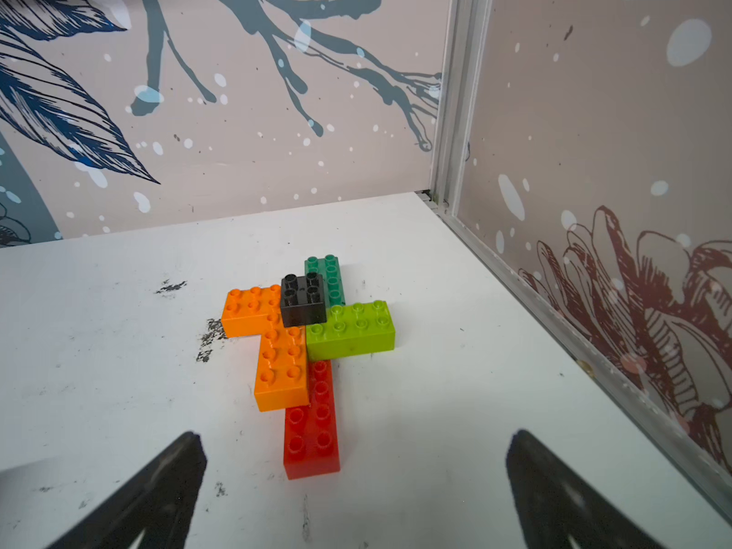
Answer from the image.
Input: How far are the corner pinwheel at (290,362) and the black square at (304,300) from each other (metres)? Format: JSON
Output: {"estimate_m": 0.04}
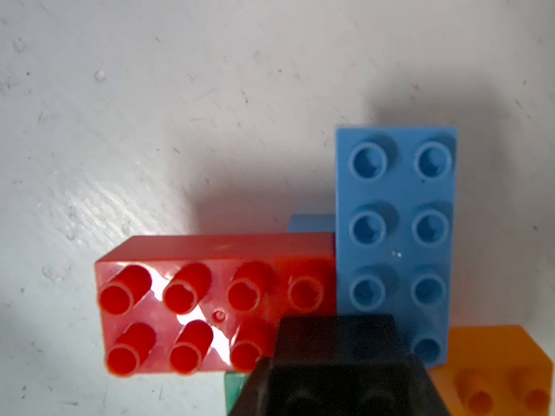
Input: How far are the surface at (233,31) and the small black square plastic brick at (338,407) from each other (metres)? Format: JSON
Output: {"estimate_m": 0.09}
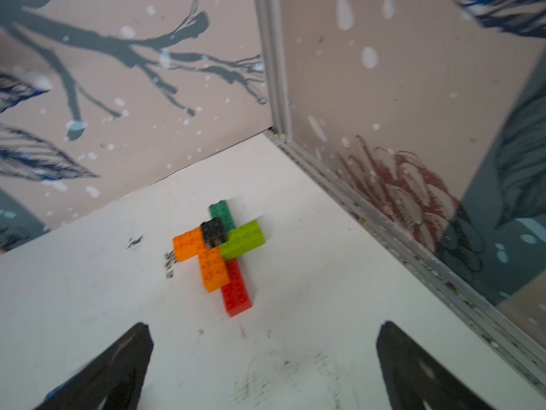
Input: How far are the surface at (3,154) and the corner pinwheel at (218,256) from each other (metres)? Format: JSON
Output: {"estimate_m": 0.43}
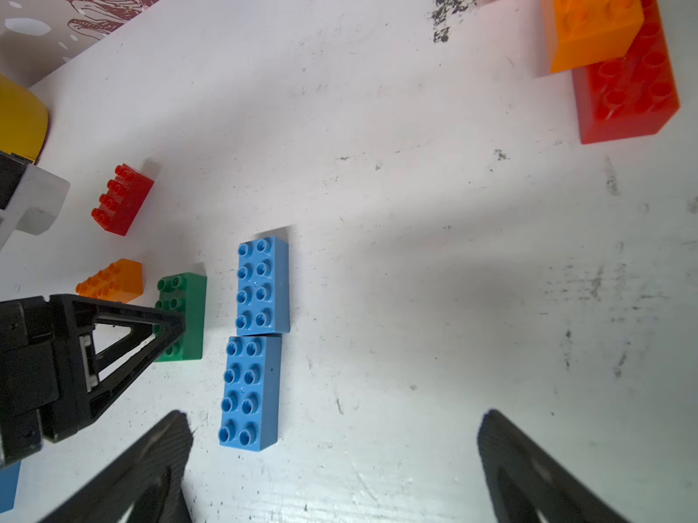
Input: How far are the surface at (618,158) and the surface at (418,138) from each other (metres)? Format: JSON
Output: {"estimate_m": 0.11}
